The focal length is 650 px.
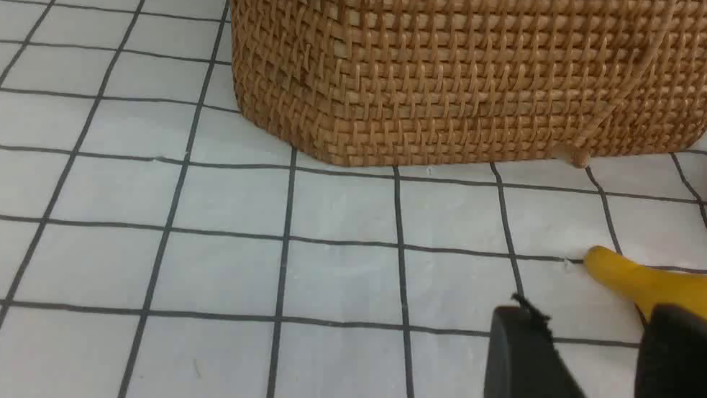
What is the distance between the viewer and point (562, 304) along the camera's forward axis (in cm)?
26.3

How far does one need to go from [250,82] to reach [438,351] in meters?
0.15

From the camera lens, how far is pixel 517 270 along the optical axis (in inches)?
10.70

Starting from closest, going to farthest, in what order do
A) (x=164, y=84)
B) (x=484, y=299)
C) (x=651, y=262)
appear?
1. (x=484, y=299)
2. (x=651, y=262)
3. (x=164, y=84)

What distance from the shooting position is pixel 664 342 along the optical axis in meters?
0.11

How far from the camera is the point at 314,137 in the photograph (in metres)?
0.29

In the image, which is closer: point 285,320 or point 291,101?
point 285,320

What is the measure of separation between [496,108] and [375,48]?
0.220ft

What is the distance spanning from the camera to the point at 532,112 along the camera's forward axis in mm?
296

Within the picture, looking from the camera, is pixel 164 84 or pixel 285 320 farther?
pixel 164 84

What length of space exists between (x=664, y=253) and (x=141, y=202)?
0.747 feet

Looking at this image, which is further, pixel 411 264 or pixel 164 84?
pixel 164 84

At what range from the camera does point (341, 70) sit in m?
0.26

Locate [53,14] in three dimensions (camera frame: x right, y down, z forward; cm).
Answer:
(-16.3, -10.1, 35.0)

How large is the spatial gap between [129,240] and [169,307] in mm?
37

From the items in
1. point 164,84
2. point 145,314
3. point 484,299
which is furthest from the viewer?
point 164,84

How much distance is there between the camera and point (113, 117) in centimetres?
30.2

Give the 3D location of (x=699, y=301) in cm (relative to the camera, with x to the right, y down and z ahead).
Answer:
(12.2, 3.6, 23.5)

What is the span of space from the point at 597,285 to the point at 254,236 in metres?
0.14

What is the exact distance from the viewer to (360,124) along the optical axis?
283 mm

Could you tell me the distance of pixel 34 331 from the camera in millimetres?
225

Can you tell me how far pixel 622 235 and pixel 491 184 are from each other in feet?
0.20

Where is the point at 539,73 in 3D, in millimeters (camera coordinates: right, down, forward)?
(80, -54, 280)
